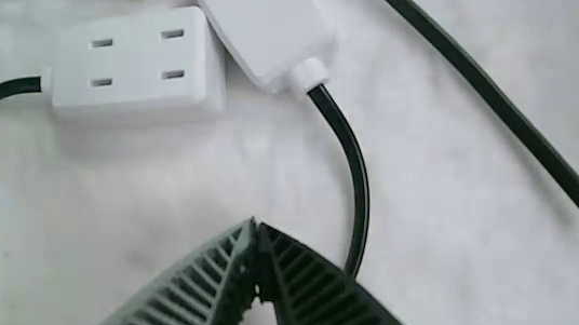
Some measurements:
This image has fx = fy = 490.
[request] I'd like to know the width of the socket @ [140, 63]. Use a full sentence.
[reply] From the image, the width of the socket @ [140, 63] is estimated at 2.8 cm.
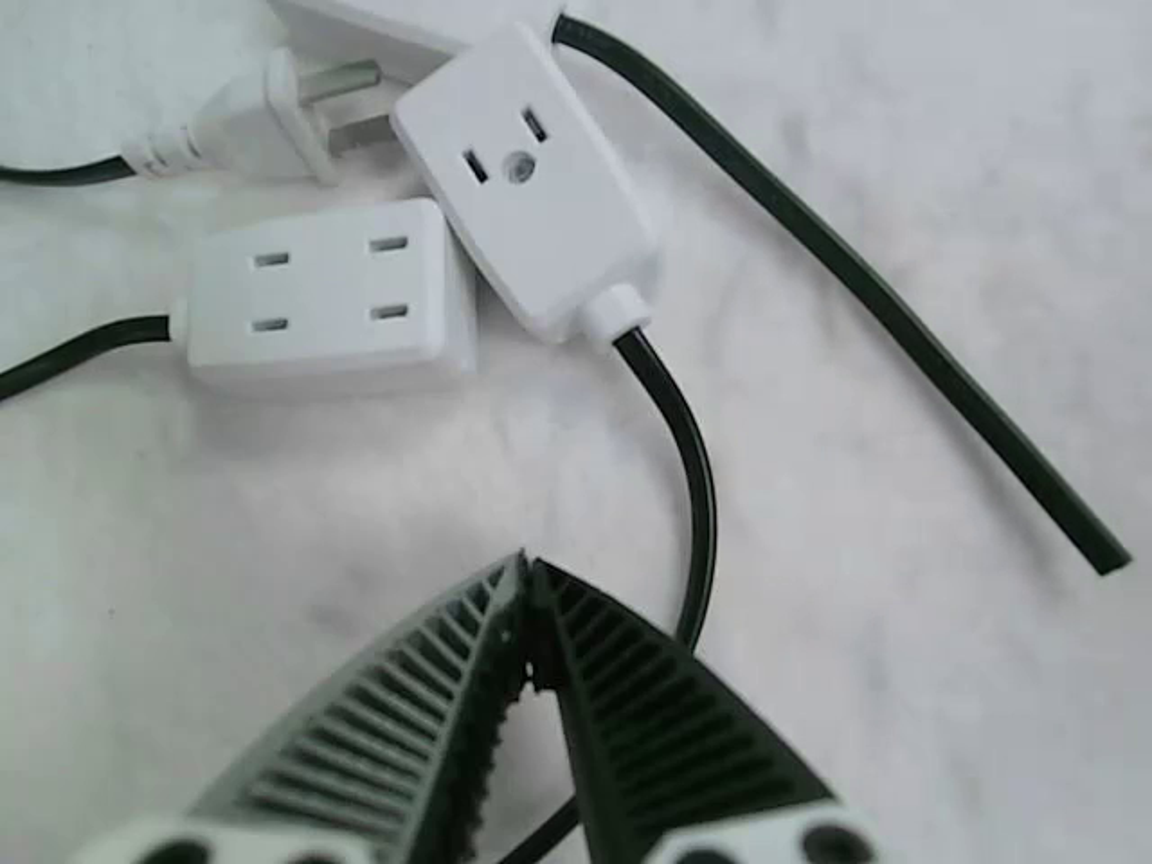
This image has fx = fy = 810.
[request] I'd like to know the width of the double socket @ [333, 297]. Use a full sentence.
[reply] From the image, the width of the double socket @ [333, 297] is estimated at 3.0 cm.
